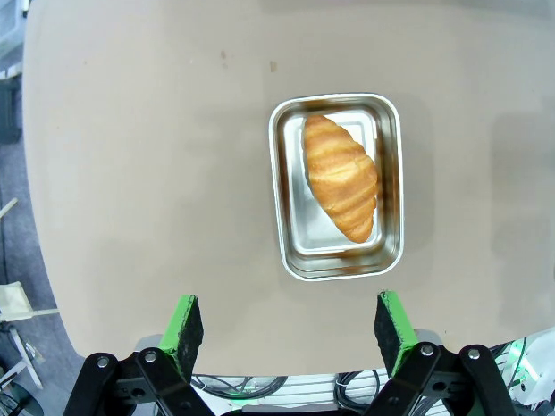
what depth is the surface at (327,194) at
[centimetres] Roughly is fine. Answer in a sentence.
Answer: Measured from the camera, the surface at (327,194) is 32 centimetres away.
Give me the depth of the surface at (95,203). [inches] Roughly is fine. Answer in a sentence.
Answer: The camera sees the surface at (95,203) at a depth of 15 inches.
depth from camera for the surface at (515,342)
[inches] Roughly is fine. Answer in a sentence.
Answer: In camera coordinates, the surface at (515,342) has a depth of 22 inches.
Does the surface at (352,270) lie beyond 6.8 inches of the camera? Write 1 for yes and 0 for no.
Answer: 1
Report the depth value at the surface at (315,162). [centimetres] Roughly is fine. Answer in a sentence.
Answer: The depth of the surface at (315,162) is 32 centimetres.
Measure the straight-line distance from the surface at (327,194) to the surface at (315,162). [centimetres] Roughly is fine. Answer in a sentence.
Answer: Between the surface at (327,194) and the surface at (315,162), the distance is 3 centimetres.
